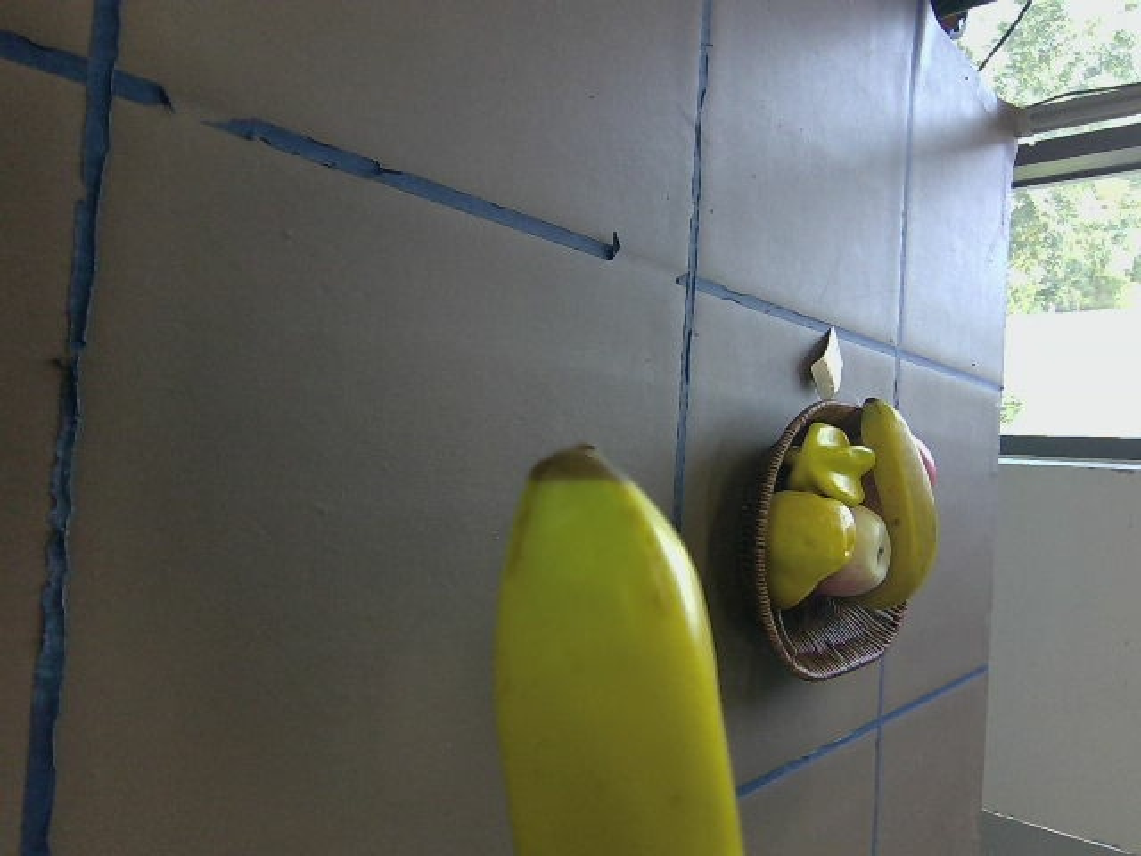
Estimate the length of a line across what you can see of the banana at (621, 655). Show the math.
Actual span ≈ 3.3 cm
Edge pixels: (497, 674), (710, 643)
Apparent span = √((710 - 497)² + (674 - 643)²) = 215 px
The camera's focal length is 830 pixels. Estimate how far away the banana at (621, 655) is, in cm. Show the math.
Distance from the camera = focal length × actual span / apparent span = 830 × 3.3 / 215 = 12.7 cm
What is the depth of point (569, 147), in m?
0.500
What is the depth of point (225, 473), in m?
0.347
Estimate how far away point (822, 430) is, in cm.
65.3
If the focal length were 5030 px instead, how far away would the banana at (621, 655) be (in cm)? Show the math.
Distance from the camera = focal length × actual span / apparent span = 5030 × 3.3 / 215 = 77.2 cm
